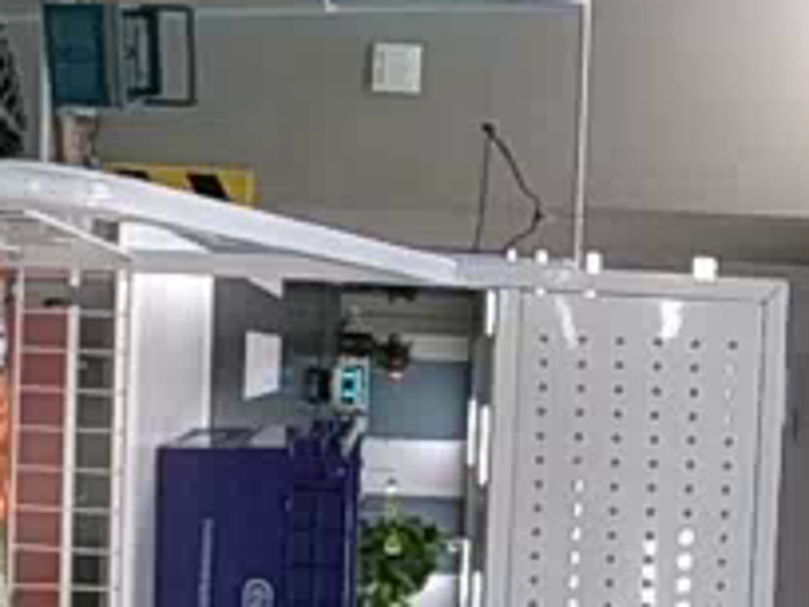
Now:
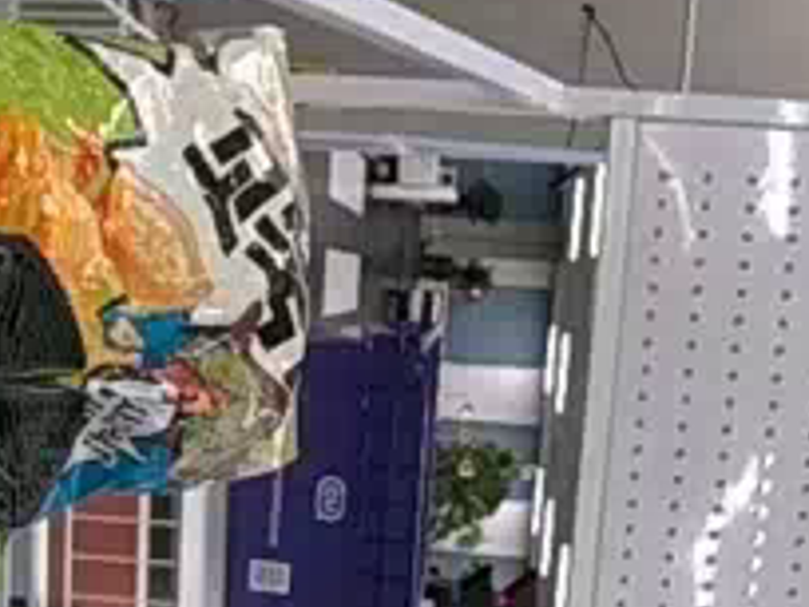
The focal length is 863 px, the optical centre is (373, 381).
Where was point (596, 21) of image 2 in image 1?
[496, 138]
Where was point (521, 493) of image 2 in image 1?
[448, 567]
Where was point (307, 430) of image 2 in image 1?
[229, 533]
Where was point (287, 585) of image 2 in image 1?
out of view
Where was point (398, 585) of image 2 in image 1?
out of view
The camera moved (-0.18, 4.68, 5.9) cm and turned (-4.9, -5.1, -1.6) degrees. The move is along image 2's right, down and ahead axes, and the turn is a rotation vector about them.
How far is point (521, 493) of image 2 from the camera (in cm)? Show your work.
In image 1: (448, 567)
Lens distortion: small
With the camera's turn undone = (448, 567) rotated by (4.9, 5.1, 1.6) degrees = (520, 496)
Parallax in y = 496 - 493 = 3 px, too small to triangulate
Depth ≈ 881.7 cm
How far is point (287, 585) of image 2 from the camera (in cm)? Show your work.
In image 1: out of view, so can't triangulate
Depth ≈ 142.9 cm
